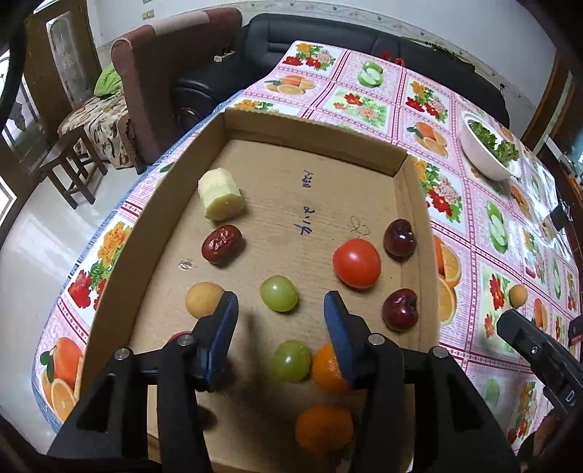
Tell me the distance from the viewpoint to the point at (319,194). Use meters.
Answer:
0.196 meters
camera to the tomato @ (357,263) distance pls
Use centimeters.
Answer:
13.6 centimeters
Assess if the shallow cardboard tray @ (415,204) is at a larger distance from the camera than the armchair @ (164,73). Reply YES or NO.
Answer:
NO
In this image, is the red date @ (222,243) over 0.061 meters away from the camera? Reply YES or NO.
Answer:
YES
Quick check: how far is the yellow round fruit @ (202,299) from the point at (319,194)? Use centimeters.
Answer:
13.1 centimeters
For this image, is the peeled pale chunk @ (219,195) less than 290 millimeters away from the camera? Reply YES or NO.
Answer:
YES
